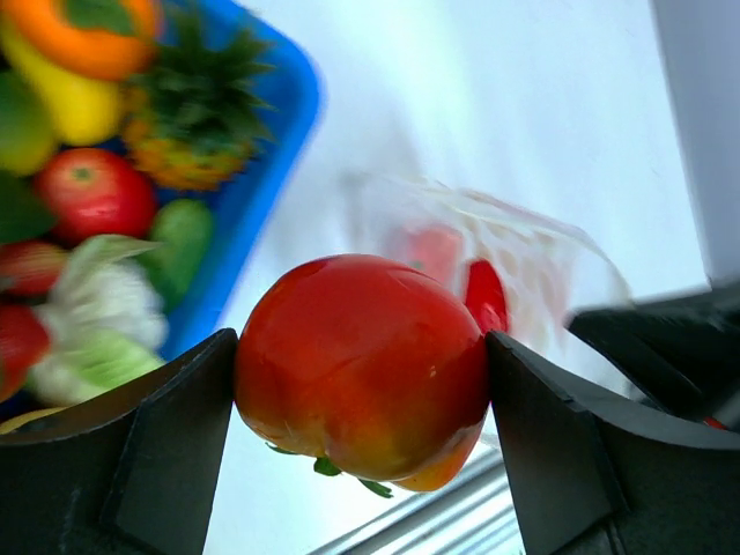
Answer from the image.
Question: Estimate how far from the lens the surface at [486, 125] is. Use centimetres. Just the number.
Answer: 52.6

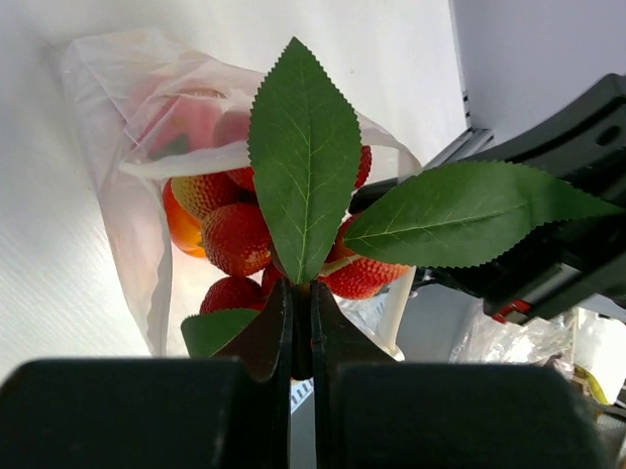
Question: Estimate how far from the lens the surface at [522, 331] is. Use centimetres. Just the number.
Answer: 91.5

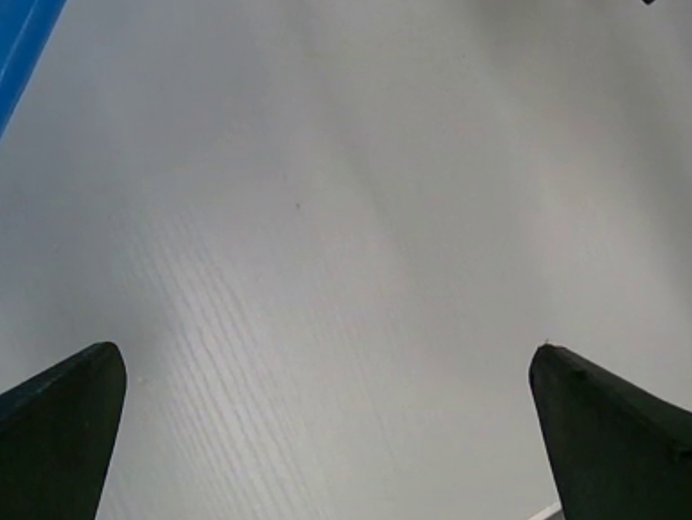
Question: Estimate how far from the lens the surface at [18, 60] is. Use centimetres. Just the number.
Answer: 19.0

